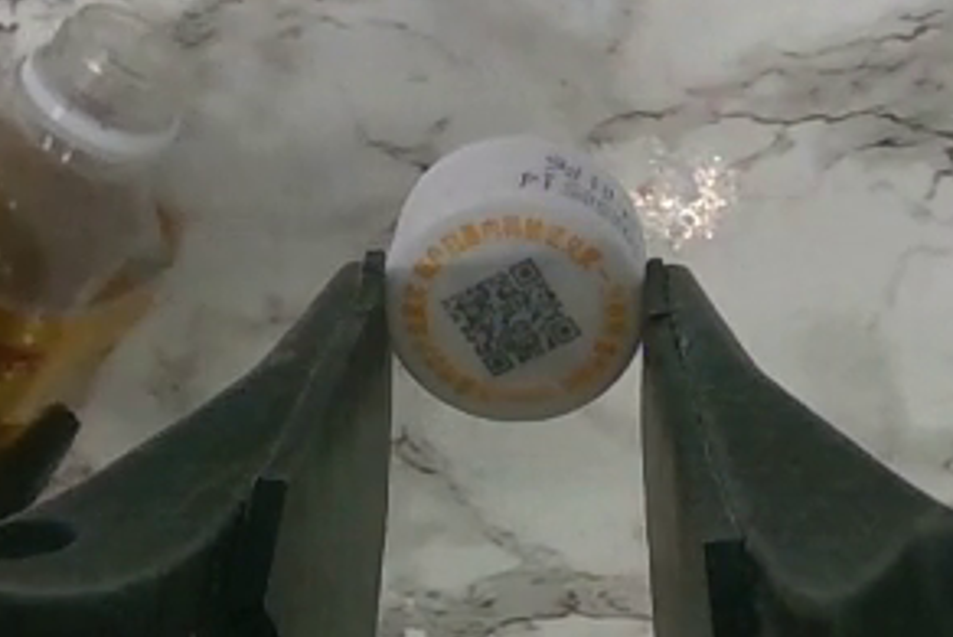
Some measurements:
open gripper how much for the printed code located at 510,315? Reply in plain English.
roughly 11 millimeters
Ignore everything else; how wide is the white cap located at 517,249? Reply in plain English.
Probably around 27 millimeters.
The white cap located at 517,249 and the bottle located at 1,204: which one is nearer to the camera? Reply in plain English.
Looks like the white cap.
